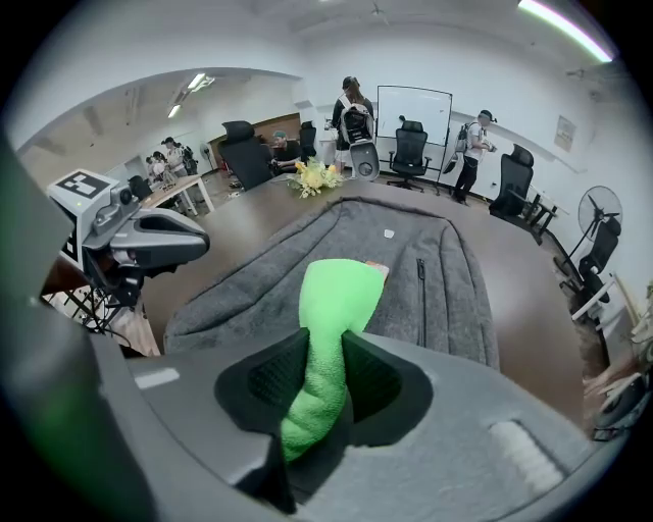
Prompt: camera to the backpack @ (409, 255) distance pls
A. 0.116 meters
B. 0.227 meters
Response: B

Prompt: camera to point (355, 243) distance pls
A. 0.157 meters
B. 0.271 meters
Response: B

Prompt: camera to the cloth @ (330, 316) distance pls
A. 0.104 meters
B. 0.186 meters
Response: A

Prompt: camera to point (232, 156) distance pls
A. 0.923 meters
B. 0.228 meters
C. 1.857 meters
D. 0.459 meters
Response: A

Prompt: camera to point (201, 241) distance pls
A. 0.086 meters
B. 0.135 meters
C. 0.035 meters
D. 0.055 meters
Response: B

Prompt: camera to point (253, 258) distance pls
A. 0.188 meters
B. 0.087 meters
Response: A

